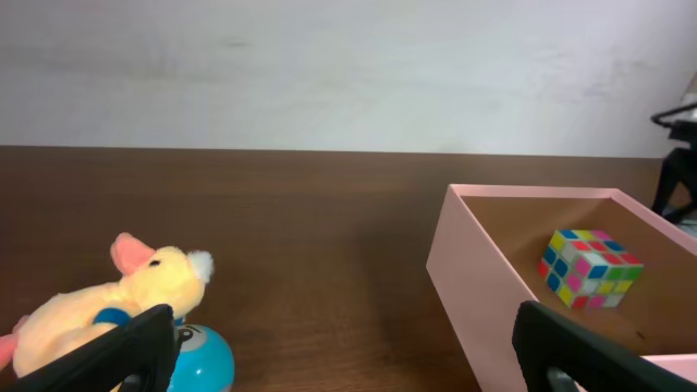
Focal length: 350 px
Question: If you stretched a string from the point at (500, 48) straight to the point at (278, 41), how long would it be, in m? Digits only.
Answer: 0.373

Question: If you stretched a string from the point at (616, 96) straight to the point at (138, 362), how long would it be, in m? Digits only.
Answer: 0.869

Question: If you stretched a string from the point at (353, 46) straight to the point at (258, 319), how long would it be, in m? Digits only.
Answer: 0.436

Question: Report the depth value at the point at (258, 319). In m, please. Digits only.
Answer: 0.307

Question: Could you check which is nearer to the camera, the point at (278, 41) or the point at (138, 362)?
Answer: point at (138, 362)

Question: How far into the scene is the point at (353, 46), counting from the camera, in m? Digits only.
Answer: 0.559

